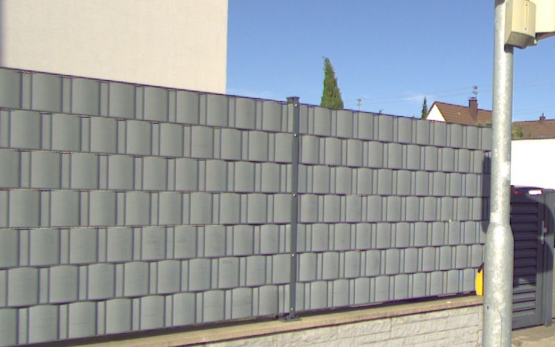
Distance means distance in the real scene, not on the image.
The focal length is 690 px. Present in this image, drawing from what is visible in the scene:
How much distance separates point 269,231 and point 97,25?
5617mm

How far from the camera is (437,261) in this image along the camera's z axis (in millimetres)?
5494

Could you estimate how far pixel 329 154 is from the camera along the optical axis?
4910 mm

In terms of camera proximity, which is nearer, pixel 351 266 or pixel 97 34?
pixel 351 266

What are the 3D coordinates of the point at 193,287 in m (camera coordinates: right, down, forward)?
(-0.50, 0.67, 4.32)

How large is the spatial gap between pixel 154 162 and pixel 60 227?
0.63 m

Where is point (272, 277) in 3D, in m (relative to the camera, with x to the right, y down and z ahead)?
(-0.02, 0.68, 4.68)

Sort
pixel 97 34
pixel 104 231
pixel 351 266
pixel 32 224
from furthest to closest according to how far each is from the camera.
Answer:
pixel 97 34 → pixel 351 266 → pixel 104 231 → pixel 32 224

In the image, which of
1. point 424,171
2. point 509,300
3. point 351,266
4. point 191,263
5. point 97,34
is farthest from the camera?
point 97,34

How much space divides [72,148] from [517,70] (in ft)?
8.08

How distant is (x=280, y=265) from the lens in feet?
15.4

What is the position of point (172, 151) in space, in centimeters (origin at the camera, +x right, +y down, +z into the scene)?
(-61, -12, 431)

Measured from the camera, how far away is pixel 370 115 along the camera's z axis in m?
5.15

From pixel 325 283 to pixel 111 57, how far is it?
220 inches

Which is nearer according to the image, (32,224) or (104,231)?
(32,224)

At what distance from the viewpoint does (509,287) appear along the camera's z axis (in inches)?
254

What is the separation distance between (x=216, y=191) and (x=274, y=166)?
1.48 feet

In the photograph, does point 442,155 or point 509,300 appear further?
point 509,300

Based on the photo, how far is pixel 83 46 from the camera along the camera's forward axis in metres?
9.23

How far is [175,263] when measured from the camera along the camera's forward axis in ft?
14.1

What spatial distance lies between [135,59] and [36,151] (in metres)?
5.88

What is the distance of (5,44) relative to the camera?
8.71m

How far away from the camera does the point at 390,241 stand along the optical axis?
5.22 m
